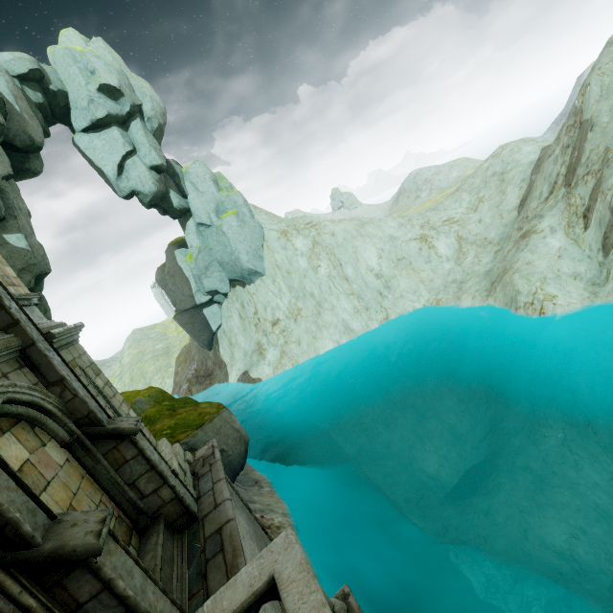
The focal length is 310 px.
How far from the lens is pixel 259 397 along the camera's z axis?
26641mm

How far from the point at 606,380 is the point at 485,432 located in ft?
24.0

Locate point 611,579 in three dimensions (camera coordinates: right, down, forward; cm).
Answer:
(1133, 1016, 1138)

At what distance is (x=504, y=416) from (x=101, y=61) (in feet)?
114

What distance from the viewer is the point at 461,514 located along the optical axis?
572 inches

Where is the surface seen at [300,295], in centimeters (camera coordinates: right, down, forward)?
(-56, -99, 2747)

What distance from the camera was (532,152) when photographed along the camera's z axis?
73.4 feet

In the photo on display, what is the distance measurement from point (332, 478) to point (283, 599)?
52.7 ft

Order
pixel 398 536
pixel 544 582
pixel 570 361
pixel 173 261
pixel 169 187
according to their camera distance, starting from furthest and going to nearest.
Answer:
pixel 173 261, pixel 169 187, pixel 570 361, pixel 398 536, pixel 544 582

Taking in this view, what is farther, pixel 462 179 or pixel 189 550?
pixel 462 179

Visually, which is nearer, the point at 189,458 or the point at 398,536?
the point at 189,458

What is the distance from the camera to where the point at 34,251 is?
14.0 metres

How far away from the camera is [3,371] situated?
5070mm

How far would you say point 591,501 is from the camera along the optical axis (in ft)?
44.2

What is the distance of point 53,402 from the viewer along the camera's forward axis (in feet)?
18.9

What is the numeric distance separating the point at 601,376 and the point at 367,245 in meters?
17.6

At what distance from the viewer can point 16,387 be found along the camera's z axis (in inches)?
200

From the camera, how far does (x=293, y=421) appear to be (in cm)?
2486

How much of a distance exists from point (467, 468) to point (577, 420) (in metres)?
7.32

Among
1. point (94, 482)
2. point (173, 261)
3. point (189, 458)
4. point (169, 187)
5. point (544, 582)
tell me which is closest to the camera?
point (94, 482)

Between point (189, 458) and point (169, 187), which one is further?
point (169, 187)

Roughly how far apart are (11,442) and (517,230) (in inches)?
961

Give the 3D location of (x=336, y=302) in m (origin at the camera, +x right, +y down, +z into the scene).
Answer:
(2.59, -0.37, 26.36)
